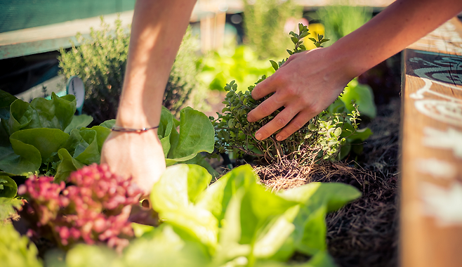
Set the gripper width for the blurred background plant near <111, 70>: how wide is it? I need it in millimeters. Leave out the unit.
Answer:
226
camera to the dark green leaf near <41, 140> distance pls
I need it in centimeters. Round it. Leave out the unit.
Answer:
57
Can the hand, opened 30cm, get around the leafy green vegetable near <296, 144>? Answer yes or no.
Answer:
yes
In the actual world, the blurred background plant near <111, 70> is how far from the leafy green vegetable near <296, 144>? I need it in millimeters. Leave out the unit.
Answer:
503
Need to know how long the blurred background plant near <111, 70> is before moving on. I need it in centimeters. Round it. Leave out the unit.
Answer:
32
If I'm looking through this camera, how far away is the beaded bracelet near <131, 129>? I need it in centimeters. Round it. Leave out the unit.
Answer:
46
